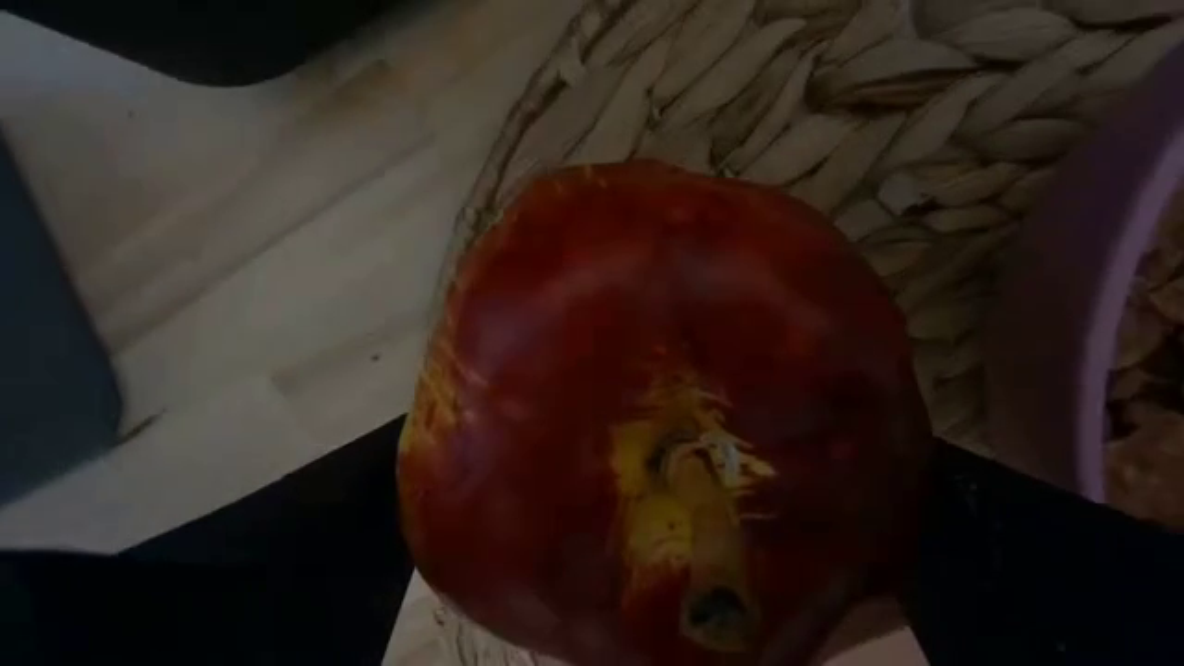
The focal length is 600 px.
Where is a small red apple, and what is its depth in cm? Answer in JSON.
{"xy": [665, 417], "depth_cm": 6.8}
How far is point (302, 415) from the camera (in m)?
0.175
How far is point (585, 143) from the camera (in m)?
0.151
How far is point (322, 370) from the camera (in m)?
0.172
